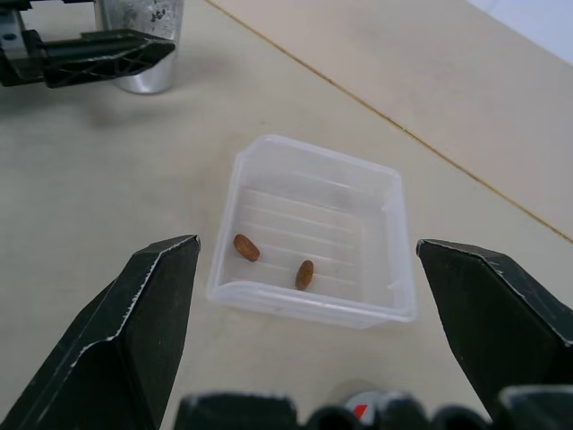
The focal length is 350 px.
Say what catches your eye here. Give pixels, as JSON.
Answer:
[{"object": "box", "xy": [393, 261]}]

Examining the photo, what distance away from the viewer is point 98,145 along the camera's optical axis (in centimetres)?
23.9

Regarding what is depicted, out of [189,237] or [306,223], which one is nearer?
[189,237]

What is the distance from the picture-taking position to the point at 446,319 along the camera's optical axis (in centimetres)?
8.8

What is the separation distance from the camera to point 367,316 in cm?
21.1

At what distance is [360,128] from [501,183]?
0.160 m

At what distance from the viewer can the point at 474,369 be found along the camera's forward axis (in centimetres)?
7.7

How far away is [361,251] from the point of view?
0.854 ft

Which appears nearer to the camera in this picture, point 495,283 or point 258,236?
point 495,283

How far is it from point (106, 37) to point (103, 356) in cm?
21.7

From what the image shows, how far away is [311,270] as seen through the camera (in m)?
0.229

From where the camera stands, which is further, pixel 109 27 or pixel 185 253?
pixel 109 27

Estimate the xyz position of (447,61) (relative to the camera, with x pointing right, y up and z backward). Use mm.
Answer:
(217, 202, -465)

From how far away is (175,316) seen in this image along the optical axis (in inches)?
3.22

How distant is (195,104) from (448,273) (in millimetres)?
251

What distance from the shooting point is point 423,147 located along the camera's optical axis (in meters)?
0.352

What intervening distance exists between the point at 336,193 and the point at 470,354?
208 mm

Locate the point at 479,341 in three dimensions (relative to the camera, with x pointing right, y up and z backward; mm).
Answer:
(42, -27, -75)
